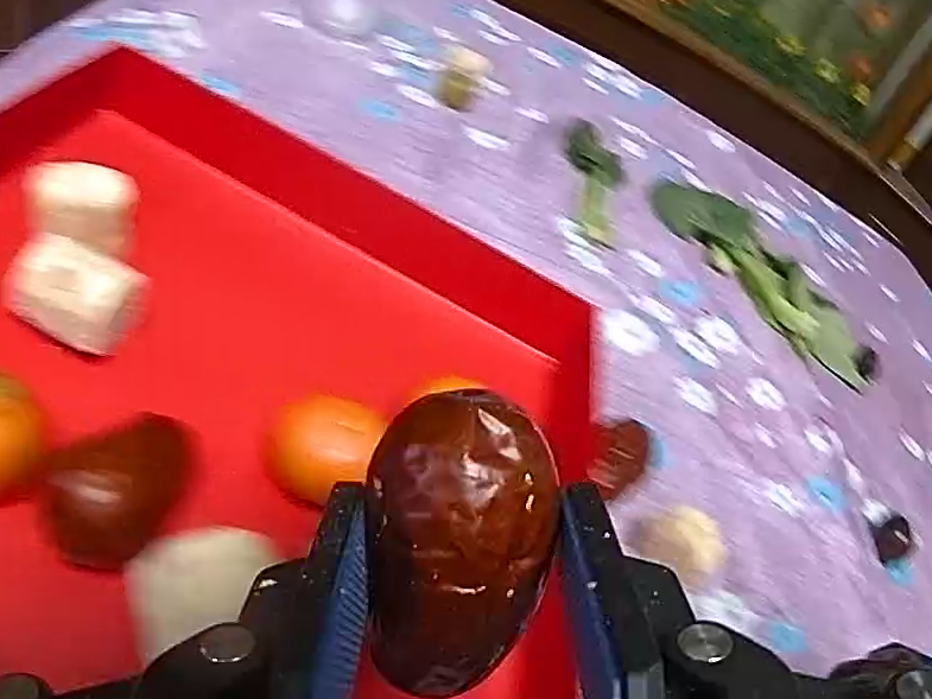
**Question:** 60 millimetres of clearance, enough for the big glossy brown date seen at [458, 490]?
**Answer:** Yes

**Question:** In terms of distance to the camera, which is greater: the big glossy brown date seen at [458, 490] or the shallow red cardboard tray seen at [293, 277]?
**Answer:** The shallow red cardboard tray

